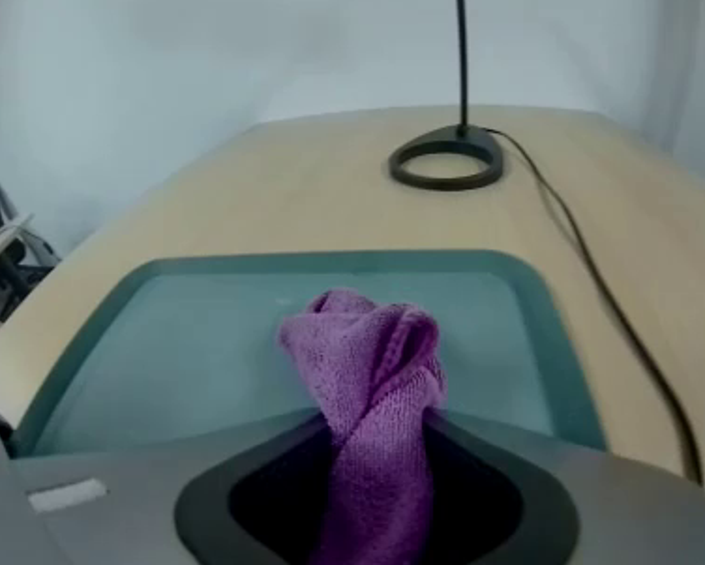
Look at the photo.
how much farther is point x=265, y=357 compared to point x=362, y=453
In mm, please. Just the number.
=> 75
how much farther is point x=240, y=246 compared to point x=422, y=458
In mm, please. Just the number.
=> 173
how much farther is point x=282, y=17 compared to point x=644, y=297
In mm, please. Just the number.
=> 428
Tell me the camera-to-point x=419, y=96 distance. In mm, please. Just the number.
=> 627
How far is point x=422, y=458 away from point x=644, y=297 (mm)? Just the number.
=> 178
